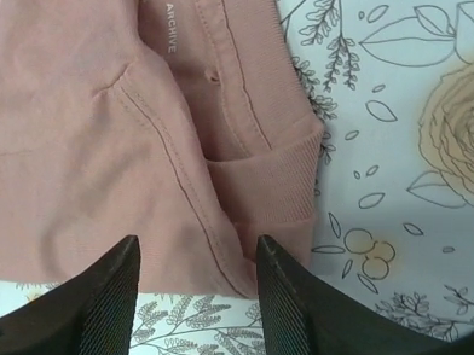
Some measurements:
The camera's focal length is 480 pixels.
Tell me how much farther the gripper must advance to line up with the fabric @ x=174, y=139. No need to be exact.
~3 centimeters
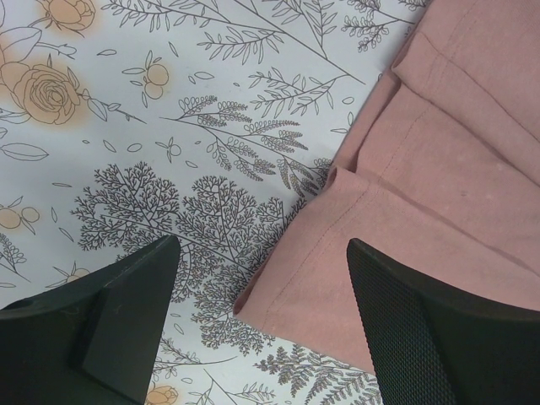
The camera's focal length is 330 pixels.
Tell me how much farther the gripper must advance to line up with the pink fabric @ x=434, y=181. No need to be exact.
~5 centimeters
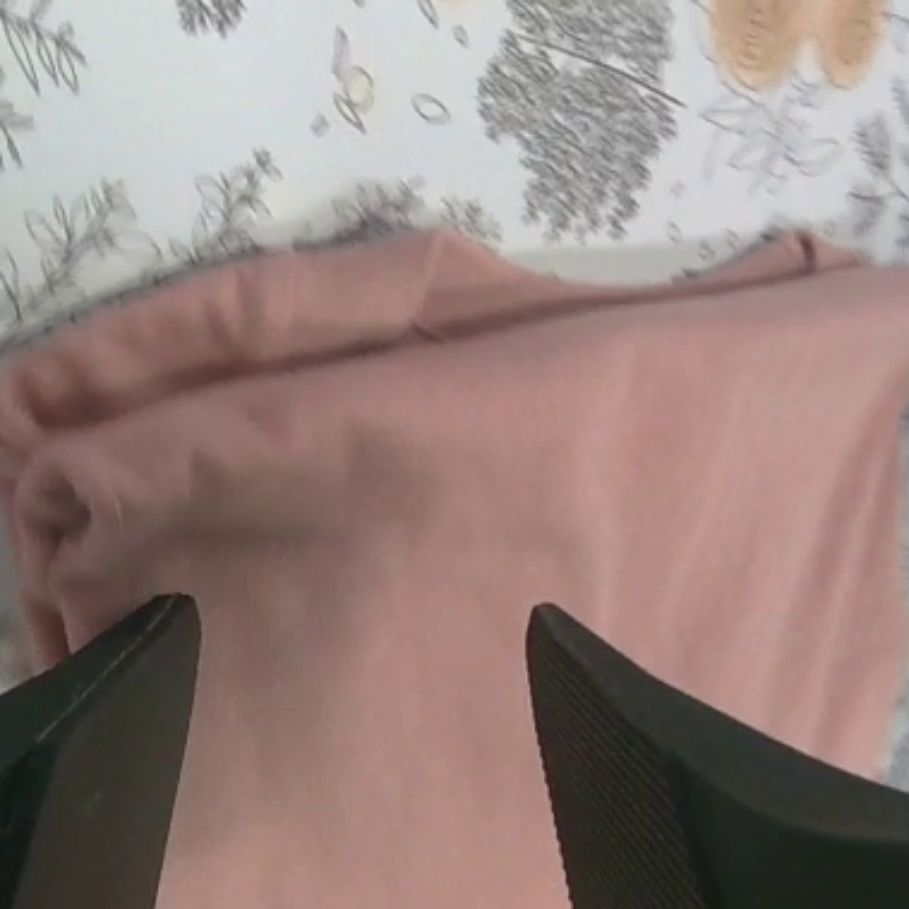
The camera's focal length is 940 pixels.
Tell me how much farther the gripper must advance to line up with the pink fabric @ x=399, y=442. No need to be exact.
~3 centimeters
